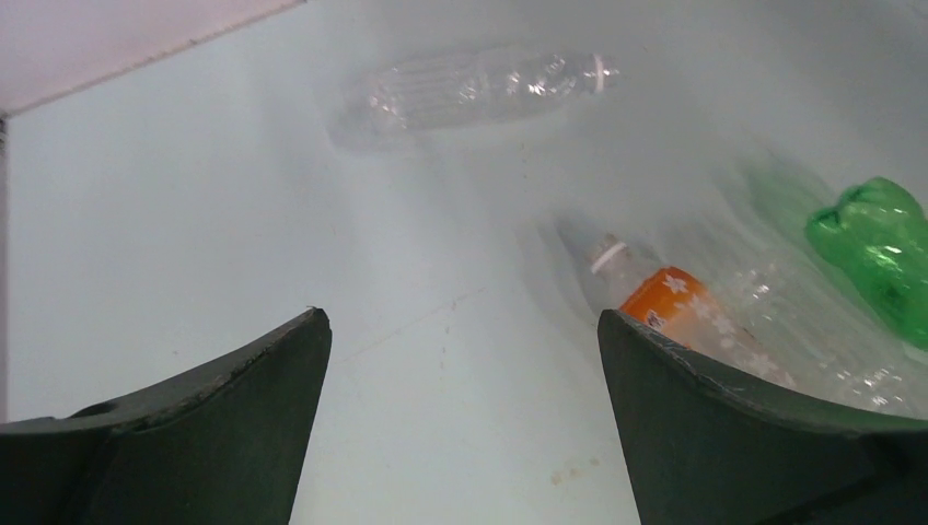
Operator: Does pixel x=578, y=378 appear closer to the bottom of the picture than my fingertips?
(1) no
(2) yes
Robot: (2)
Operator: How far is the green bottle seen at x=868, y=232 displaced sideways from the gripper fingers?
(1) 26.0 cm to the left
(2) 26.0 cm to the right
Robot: (2)
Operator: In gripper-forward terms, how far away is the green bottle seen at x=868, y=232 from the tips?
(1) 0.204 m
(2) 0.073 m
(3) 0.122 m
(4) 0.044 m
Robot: (3)
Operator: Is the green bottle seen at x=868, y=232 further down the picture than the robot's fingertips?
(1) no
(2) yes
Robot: (1)
